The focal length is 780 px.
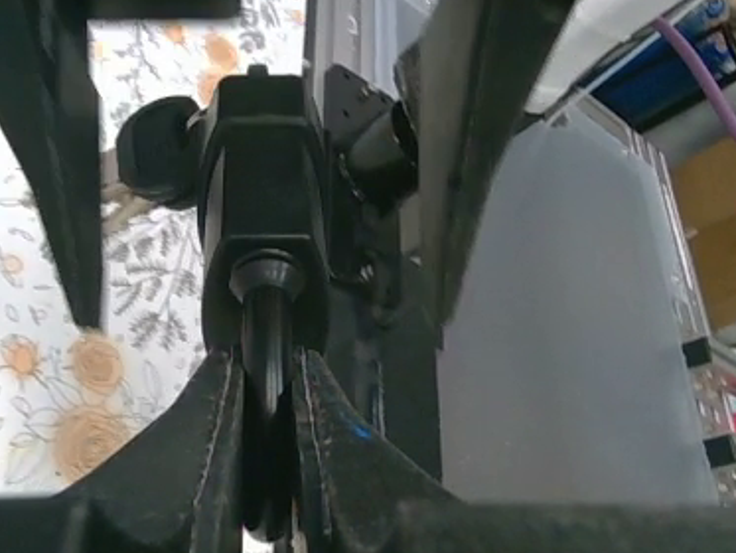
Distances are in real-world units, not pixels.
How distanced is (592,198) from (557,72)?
1.370 ft

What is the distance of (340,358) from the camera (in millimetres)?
495

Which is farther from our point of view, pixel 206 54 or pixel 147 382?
pixel 206 54

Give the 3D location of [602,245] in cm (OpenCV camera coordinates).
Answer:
(23.9, -3.2, 82.8)

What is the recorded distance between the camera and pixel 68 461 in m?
0.343

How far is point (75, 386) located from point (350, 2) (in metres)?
0.451

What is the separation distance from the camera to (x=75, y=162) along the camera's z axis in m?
0.159

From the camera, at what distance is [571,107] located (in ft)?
3.008

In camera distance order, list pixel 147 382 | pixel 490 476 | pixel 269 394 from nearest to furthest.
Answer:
pixel 269 394 < pixel 147 382 < pixel 490 476

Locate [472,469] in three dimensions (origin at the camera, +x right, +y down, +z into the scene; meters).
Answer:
(0.070, 0.132, 0.542)

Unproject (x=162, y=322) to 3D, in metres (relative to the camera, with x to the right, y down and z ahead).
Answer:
(-0.111, 0.025, 0.410)

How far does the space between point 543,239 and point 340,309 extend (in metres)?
0.298

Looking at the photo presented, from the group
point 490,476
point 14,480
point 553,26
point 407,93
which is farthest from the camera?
point 490,476

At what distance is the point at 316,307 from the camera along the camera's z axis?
0.143 m

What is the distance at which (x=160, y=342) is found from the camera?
403mm

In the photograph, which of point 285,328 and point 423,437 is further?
point 423,437

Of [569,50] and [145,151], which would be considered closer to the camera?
[145,151]

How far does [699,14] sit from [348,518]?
2.684 m

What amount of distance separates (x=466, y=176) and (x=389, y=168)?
1.241 feet

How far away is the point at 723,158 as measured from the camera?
2.327 m

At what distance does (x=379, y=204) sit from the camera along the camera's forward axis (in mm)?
564

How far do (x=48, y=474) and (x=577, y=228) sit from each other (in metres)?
0.599

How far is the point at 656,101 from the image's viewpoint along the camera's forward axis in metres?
2.597
